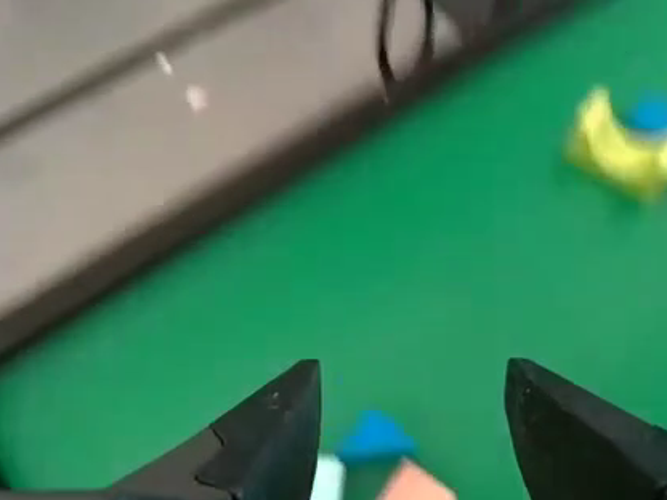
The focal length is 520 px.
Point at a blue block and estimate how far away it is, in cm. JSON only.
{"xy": [377, 441], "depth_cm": 25.3}
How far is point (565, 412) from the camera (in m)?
0.079
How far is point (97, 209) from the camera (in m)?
1.277
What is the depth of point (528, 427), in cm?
9.3
